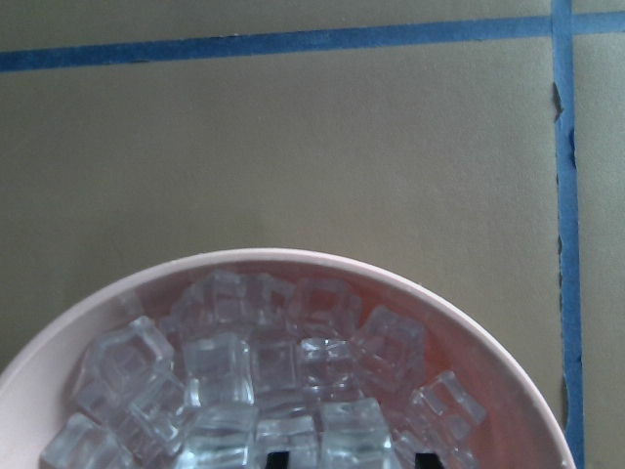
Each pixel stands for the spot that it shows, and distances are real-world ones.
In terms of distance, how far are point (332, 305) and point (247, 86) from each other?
12.1cm

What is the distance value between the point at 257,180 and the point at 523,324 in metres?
0.158

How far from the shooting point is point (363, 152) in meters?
0.232

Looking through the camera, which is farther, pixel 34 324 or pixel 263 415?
pixel 34 324

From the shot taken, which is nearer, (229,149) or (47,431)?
(47,431)

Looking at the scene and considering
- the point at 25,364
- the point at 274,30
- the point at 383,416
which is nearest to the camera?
the point at 25,364

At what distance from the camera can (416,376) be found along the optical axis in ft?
0.611

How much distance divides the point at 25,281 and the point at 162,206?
0.270 ft

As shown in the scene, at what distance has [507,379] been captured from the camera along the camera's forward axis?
144mm

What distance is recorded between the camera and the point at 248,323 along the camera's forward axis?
0.179 metres

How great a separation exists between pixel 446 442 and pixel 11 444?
16.4 centimetres

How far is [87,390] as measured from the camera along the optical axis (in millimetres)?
177

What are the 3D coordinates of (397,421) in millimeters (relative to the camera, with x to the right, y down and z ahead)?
(35, 78, 186)

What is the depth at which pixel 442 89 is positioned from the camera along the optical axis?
0.754 feet

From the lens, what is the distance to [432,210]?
233 millimetres

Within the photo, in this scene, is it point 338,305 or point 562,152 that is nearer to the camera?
point 338,305

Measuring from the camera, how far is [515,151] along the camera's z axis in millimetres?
232

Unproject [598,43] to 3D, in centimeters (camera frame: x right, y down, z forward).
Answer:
(14.5, -9.6, 22.9)

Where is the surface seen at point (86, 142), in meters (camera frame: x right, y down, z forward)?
(-0.117, -0.047, 0.231)

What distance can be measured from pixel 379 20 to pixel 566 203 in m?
0.135

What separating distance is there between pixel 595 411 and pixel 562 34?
198 millimetres

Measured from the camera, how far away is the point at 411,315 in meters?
0.179

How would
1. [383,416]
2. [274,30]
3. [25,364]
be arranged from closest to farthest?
[25,364], [383,416], [274,30]
